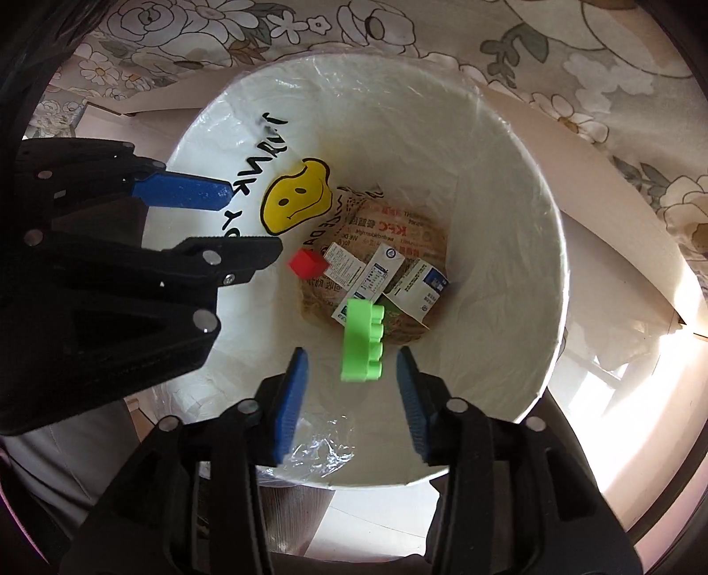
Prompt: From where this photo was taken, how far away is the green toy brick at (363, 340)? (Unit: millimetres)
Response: 137 mm.

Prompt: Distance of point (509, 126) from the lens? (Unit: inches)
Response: About 3.2 in.

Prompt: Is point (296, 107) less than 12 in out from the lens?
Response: Yes.

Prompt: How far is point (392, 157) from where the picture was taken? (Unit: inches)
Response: About 7.5 in from the camera.

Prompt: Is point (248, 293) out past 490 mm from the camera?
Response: No.

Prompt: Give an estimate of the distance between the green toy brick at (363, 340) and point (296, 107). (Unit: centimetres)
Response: Best guess: 15.1 cm.

